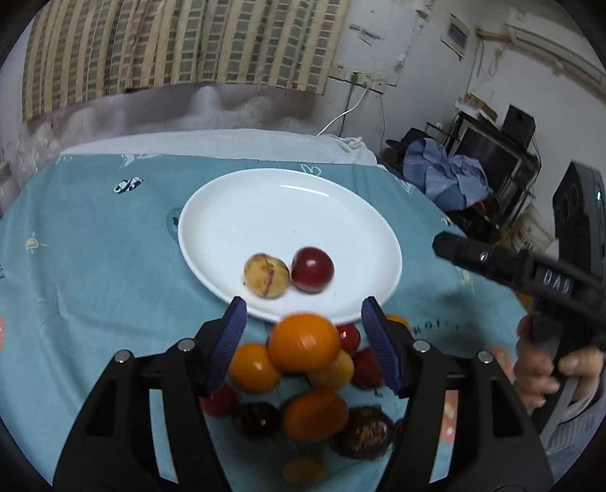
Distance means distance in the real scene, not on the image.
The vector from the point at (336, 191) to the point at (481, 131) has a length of one hundred thirty-four centimetres.
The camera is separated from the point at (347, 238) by thirty centimetres.
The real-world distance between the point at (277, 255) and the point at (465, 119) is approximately one hundred fifty-four centimetres.
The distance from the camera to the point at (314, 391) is fourteen centimetres.
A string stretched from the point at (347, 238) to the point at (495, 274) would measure twenty-one centimetres.
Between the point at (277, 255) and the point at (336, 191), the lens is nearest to the point at (277, 255).
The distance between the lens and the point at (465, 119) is one hundred six centimetres.
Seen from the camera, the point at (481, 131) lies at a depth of ninety-eight centimetres.
